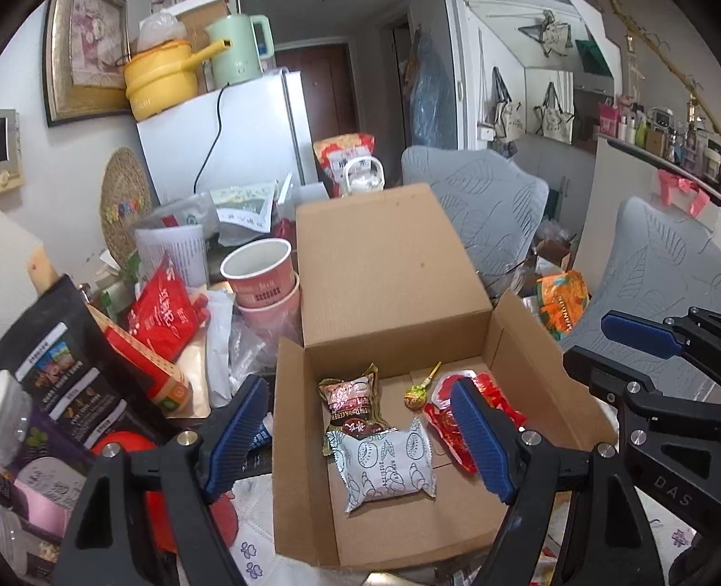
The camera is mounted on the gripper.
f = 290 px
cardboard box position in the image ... (395,274)
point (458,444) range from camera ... 25 cm
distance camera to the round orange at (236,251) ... not in frame
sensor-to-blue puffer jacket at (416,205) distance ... not in view
